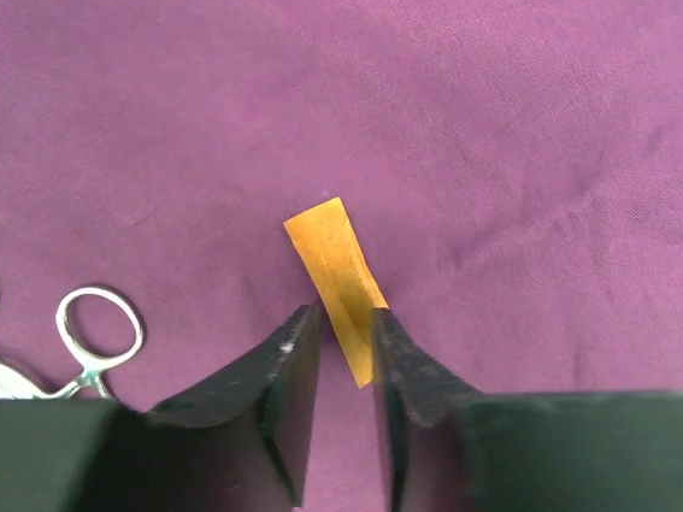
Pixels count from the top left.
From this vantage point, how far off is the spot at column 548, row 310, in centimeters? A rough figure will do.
Along the camera's viewing axis, the spot at column 548, row 310 is 16 centimeters out.
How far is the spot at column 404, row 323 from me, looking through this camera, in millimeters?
Seen from the camera, the spot at column 404, row 323 lies at a depth of 158 millimeters.
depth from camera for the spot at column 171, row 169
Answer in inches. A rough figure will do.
Looking through the camera, the spot at column 171, row 169 is about 6 inches away.
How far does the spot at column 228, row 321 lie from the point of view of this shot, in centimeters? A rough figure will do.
In this image, the depth of the spot at column 228, row 321 is roughly 16 centimeters.
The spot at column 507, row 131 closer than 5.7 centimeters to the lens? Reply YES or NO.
NO
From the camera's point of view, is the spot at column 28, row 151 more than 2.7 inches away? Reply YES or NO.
YES
